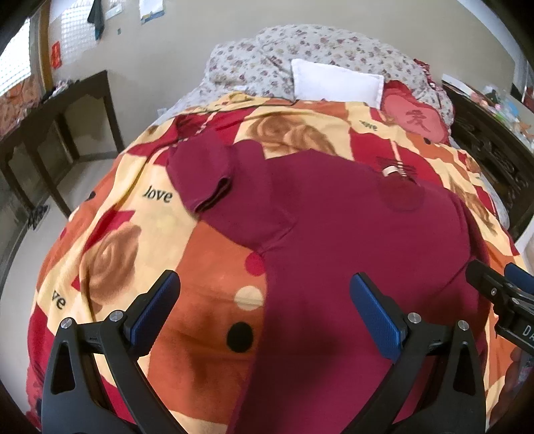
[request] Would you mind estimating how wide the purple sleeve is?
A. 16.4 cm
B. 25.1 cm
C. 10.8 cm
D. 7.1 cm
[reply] C.
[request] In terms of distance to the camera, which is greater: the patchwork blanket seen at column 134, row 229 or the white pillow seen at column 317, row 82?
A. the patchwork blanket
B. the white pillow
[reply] B.
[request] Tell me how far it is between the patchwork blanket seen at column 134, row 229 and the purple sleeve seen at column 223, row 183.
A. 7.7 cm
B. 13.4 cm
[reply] B.
